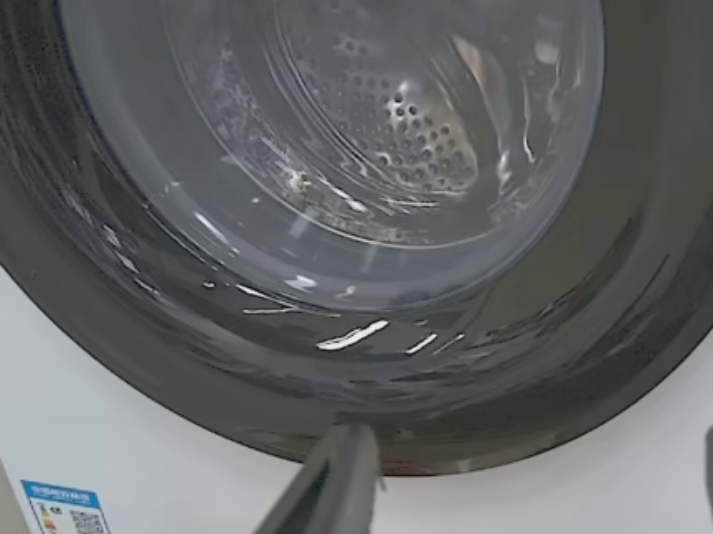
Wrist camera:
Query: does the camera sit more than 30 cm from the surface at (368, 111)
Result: Yes
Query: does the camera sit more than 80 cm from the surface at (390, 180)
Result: No
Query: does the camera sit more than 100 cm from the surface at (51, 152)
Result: No
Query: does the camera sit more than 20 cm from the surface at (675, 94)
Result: Yes
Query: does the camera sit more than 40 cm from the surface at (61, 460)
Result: Yes
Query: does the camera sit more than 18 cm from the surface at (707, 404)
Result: Yes
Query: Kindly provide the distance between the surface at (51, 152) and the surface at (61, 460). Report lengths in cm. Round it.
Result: 26
